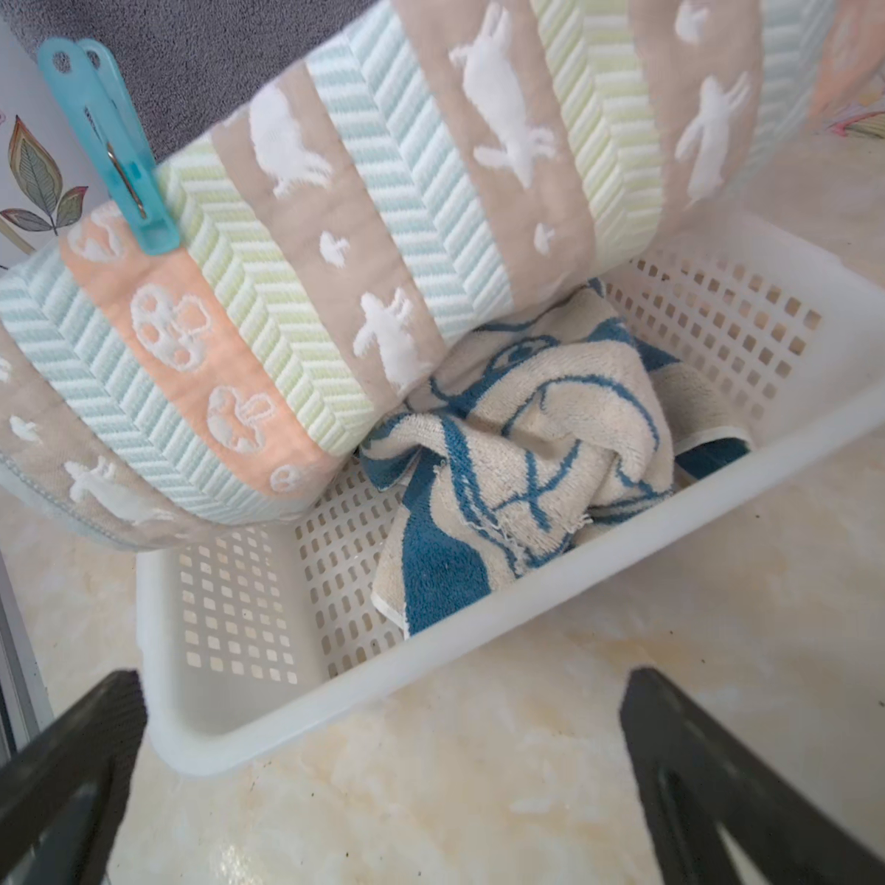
**Question:** If only the right half of the picture were blacked out, would the teal clothespin be mostly blacked out too?
**Answer:** No

**Question:** Scanning the image from left to right, would you reach the teal clothespin before or after the gripper?
**Answer:** Before

